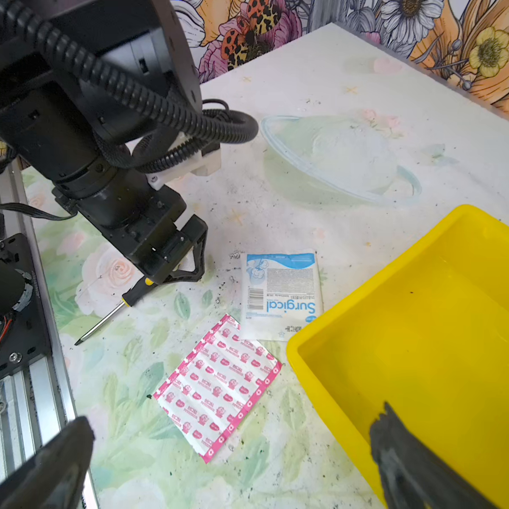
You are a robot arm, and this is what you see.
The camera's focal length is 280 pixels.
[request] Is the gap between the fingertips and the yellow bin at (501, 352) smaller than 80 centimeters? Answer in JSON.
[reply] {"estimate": true}
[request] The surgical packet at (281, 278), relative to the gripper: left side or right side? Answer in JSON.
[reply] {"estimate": "right"}
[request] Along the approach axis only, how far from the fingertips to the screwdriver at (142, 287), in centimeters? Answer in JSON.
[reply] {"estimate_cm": 24.7}
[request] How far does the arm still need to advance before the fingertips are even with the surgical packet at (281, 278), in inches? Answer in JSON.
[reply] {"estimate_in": 9.6}
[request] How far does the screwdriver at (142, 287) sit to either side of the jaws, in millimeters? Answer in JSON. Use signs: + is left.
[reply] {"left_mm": 109}
